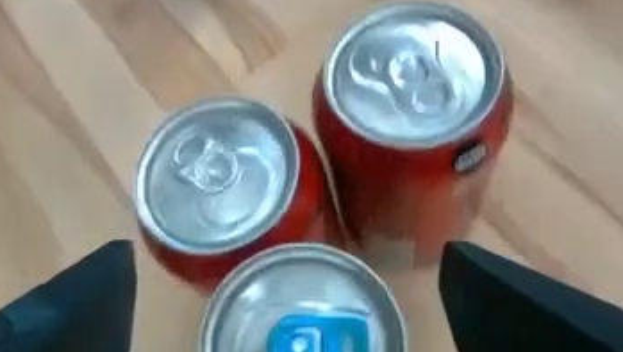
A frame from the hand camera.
The surface at (215,222) is less than 7 cm from camera, true? Write 1 for yes and 0 for no. 0
Find the distance between the surface at (231,215) and the camera. [cm] Round it. Number only. 17
Compare the depth of the surface at (373,38) and the surface at (557,63); which is closer to the camera? surface at (373,38)
